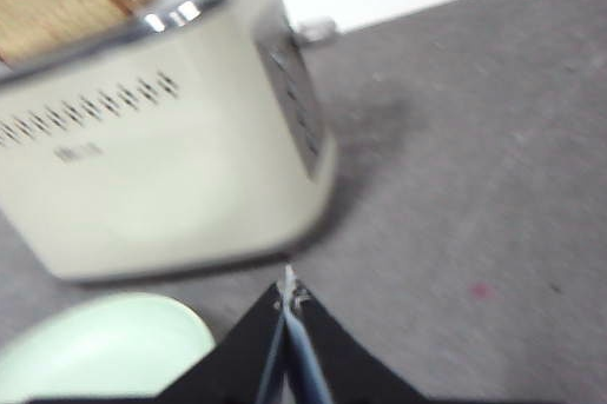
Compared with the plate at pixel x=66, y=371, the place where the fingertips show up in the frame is higher.
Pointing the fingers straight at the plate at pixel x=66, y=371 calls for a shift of 0.146m left and 0.166m down.
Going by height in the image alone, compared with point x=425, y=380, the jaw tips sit higher.
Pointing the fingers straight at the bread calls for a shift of 0.148m left and 0.061m up.
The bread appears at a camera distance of 0.325m.
